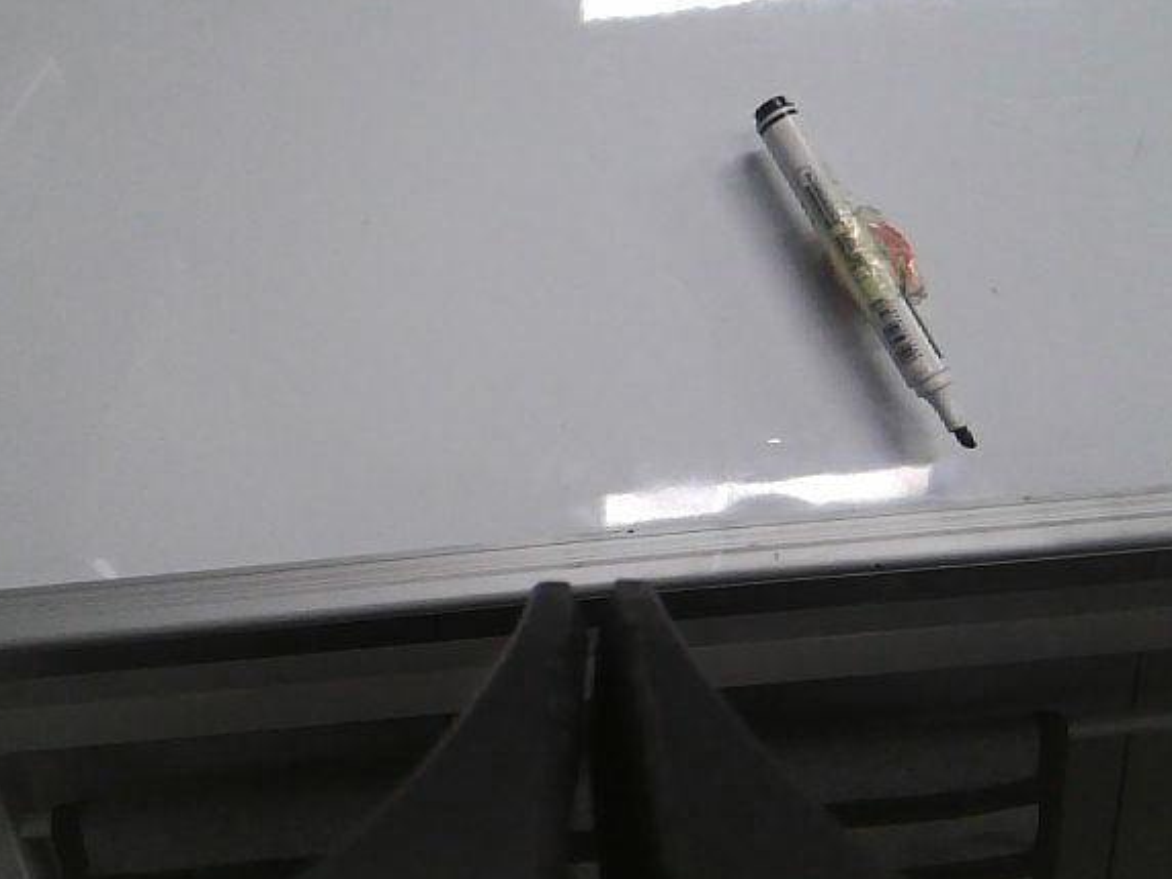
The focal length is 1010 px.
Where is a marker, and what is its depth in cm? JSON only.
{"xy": [847, 228], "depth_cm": 34.2}
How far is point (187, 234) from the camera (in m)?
0.356
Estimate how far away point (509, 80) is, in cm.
37.7
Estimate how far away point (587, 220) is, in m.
0.365
